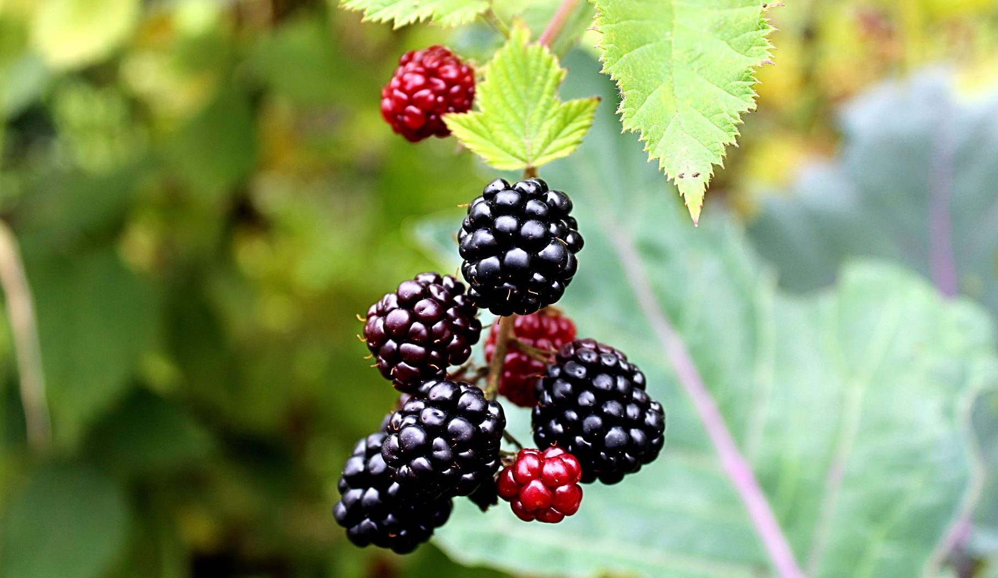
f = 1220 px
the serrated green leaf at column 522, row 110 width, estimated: 2.0 cm.
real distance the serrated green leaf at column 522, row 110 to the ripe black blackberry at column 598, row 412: 5.0 cm.
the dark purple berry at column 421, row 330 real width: 1.8 cm.
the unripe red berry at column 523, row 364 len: 1.8 cm.
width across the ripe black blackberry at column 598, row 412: 2.0 cm.
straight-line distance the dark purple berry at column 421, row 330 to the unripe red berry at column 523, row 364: 3.1 cm.
